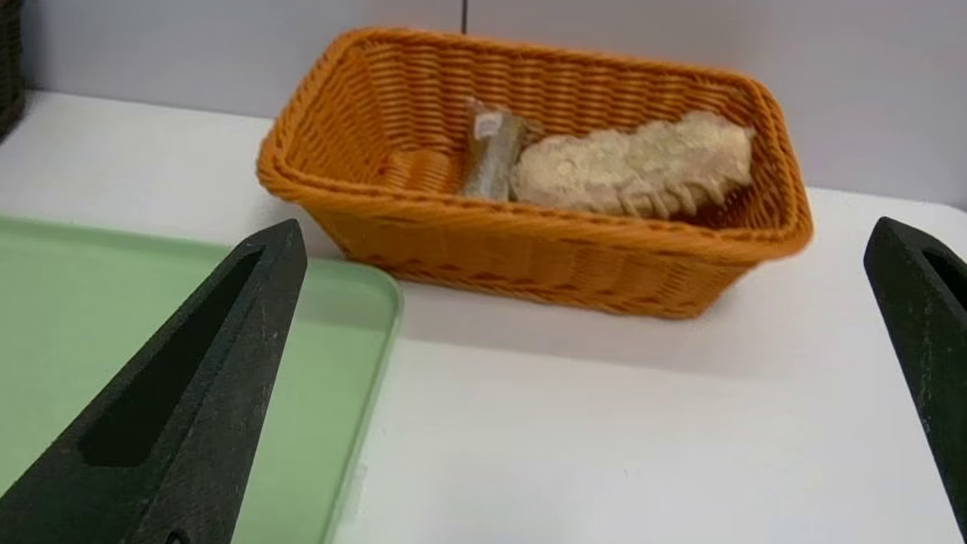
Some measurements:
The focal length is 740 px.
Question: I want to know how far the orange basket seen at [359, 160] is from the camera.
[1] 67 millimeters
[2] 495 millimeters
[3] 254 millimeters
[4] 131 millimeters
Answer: 2

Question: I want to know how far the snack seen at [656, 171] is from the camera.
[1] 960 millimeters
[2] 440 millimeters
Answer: 2

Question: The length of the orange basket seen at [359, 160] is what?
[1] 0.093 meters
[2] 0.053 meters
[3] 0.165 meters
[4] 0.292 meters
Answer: 4

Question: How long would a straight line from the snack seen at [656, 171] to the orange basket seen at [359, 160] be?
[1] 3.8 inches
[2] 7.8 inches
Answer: 2

